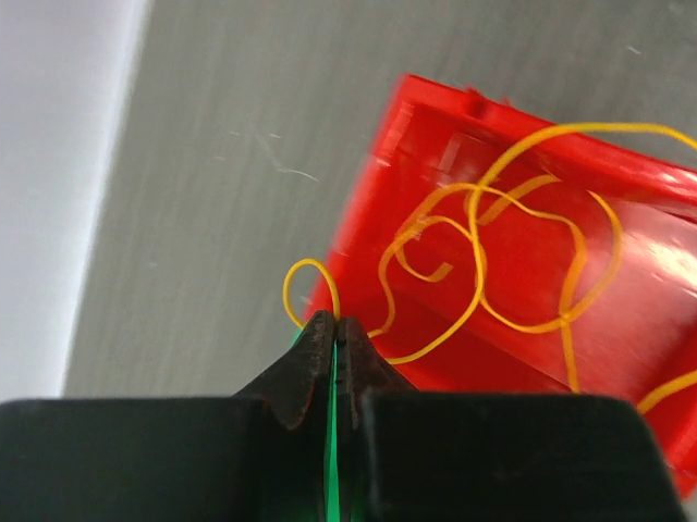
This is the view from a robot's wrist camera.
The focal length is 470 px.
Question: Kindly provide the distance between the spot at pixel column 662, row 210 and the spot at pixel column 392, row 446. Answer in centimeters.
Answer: Taking depth into account, the spot at pixel column 662, row 210 and the spot at pixel column 392, row 446 are 23.1 centimetres apart.

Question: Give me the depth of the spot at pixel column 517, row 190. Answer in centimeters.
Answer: Seen from the camera, the spot at pixel column 517, row 190 lies at a depth of 24.5 centimetres.

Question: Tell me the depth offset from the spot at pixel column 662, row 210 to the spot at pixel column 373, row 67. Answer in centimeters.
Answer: The spot at pixel column 373, row 67 is more remote from the camera than the spot at pixel column 662, row 210 by 6.2 centimetres.

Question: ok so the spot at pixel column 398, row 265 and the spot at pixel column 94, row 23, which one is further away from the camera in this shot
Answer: Of the spot at pixel column 398, row 265 and the spot at pixel column 94, row 23, the more remote from the camera is the spot at pixel column 94, row 23.

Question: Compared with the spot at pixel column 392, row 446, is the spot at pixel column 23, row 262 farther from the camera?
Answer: yes

